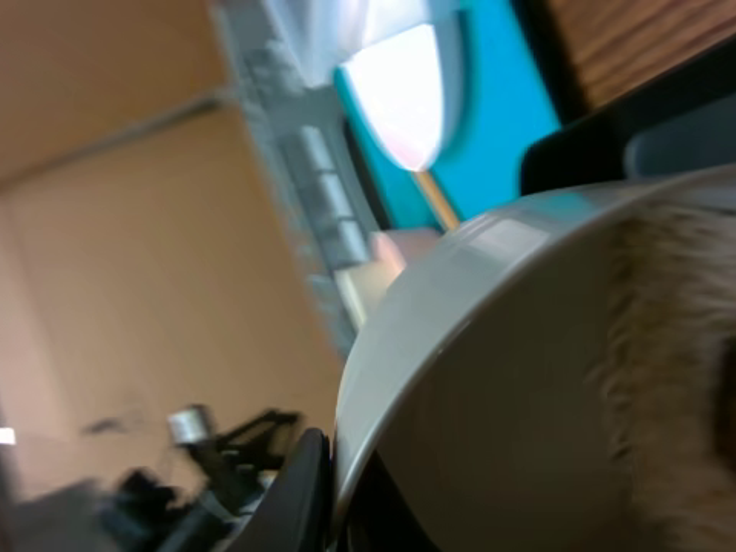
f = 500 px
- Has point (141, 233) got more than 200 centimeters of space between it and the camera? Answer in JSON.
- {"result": false}
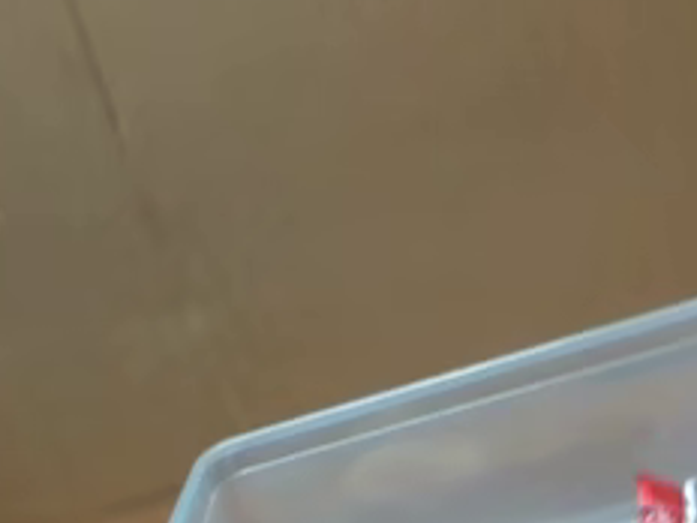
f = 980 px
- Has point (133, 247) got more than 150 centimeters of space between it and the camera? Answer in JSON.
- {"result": false}
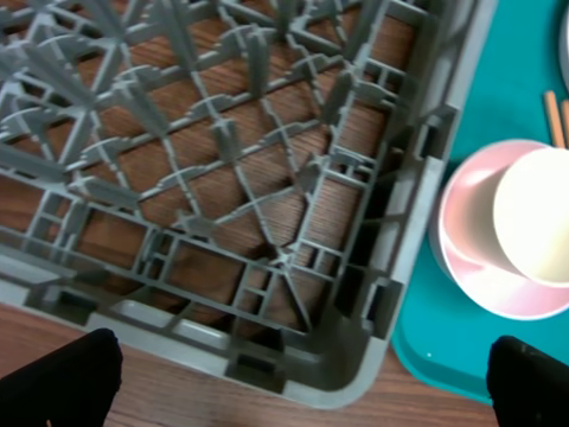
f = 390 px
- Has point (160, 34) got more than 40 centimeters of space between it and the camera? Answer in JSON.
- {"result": false}
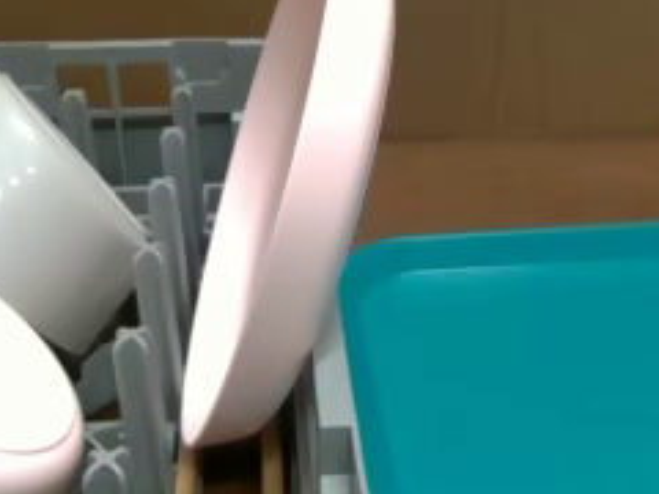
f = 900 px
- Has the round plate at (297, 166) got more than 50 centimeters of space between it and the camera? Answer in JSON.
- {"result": false}
